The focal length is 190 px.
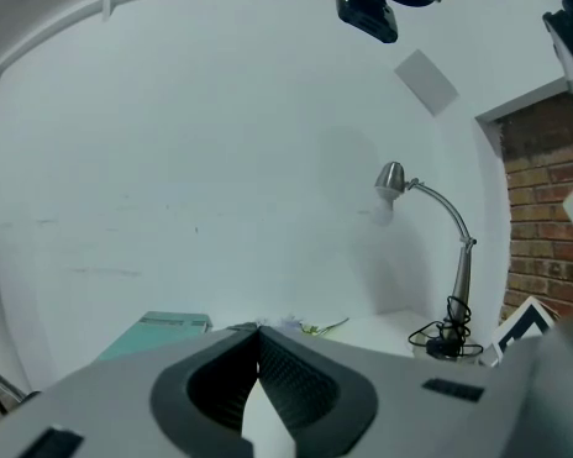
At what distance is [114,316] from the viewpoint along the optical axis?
354mm

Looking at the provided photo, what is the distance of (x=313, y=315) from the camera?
1.533 ft

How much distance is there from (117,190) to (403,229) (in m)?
0.814

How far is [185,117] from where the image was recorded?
0.410 metres

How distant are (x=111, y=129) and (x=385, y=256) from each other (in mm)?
875

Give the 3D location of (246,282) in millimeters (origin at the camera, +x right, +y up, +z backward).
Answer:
(-96, -130, -434)

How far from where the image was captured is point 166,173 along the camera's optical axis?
0.399 meters

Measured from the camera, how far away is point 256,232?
0.442 metres

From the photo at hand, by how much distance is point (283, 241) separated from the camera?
0.455 metres

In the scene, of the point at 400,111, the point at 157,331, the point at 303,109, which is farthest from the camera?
the point at 400,111

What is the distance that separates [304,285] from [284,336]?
0.395m

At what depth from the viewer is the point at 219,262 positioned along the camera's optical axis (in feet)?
1.385

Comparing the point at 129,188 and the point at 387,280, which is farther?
the point at 387,280

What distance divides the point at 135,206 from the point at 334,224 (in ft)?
1.691

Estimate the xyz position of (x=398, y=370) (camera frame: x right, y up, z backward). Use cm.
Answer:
(4.1, -4.9, -5.2)

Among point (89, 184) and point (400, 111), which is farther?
point (400, 111)

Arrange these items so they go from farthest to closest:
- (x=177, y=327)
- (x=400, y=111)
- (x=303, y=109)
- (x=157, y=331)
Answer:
(x=400, y=111)
(x=303, y=109)
(x=177, y=327)
(x=157, y=331)

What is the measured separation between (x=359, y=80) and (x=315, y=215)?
0.495 metres

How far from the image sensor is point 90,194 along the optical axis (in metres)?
0.348

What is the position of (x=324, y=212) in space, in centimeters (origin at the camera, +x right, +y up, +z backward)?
(9.7, 4.1, -48.0)

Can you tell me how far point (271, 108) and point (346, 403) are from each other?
56.6cm

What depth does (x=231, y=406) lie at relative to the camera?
0.063 metres
